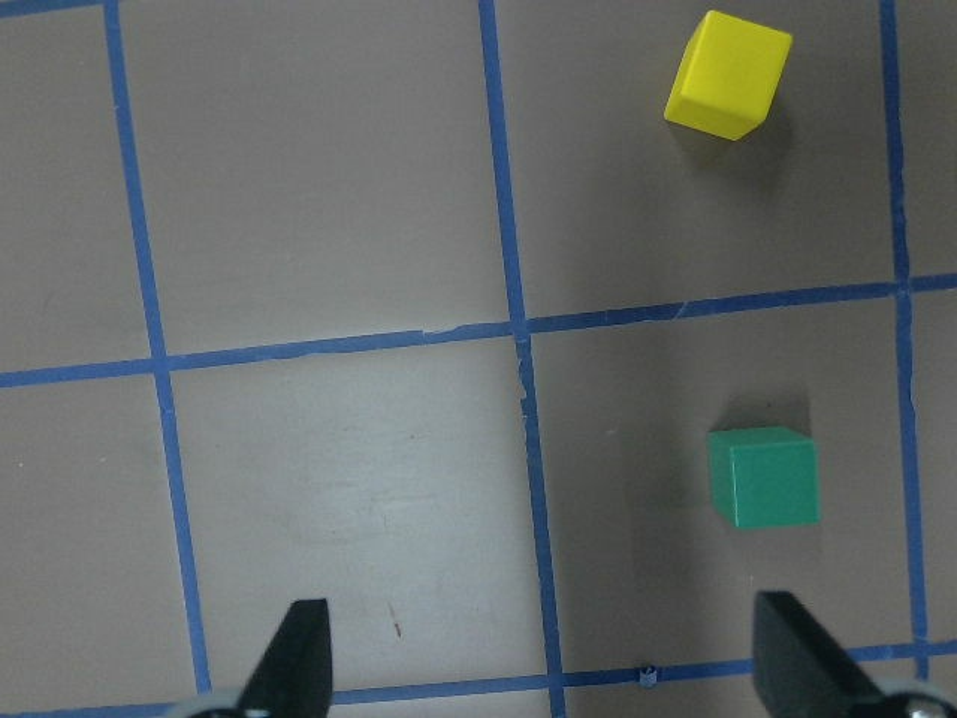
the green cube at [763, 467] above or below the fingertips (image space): above
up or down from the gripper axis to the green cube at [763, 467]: down
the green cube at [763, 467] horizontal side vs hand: right
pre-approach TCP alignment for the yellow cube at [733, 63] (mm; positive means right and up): +125, +196
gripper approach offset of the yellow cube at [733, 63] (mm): 249
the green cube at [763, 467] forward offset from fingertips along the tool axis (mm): 241
